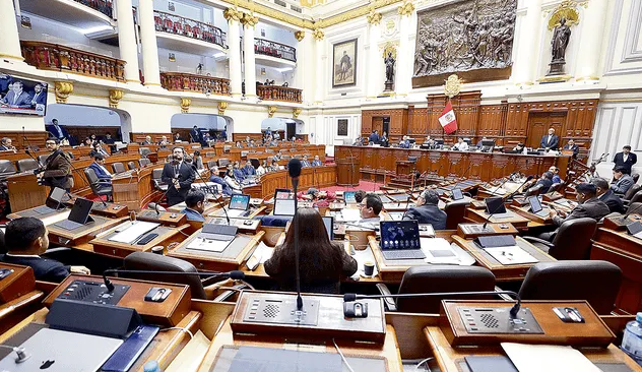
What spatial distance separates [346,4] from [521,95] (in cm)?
964

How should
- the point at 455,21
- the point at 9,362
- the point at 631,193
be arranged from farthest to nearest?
the point at 455,21 → the point at 631,193 → the point at 9,362

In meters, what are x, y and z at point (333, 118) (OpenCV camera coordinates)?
(0.72, -3.80, 16.52)

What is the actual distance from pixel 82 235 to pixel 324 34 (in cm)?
1649

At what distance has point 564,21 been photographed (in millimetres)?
9169

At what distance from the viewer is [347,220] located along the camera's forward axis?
139 inches

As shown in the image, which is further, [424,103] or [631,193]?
[424,103]

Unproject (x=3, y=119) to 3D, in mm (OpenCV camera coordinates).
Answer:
(-7400, -1551, 6866)

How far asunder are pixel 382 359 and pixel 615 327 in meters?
1.11

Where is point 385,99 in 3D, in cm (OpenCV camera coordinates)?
(305, -410, 1385)

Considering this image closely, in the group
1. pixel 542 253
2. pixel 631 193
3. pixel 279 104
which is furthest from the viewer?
pixel 279 104

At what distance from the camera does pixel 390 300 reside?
2.00 meters

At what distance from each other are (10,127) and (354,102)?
502 inches

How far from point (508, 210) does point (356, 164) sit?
711 centimetres

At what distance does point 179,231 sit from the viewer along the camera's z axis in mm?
2809

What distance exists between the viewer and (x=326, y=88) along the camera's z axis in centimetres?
1677

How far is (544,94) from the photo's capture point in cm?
956

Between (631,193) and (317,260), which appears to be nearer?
(317,260)

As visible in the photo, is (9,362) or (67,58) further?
(67,58)

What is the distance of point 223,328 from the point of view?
1.19m

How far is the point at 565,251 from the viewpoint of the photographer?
2918 millimetres

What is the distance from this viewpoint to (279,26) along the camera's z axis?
51.3ft

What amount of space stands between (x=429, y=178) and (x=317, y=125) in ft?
29.8
